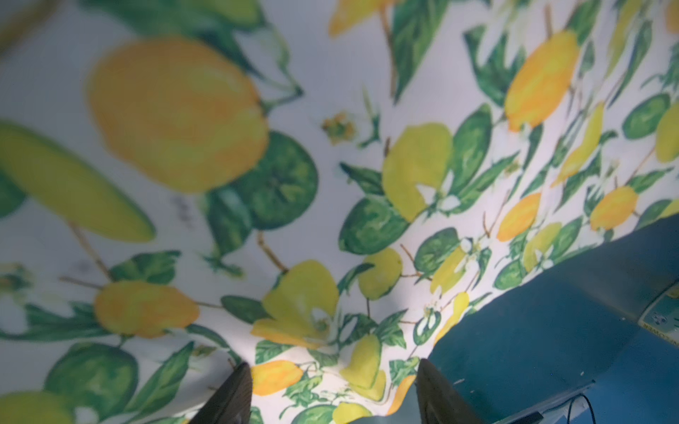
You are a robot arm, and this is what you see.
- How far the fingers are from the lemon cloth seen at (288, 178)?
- 7.2 cm.
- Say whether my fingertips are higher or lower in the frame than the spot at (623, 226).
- Lower.
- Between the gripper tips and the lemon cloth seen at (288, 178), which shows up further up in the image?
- The lemon cloth seen at (288, 178).
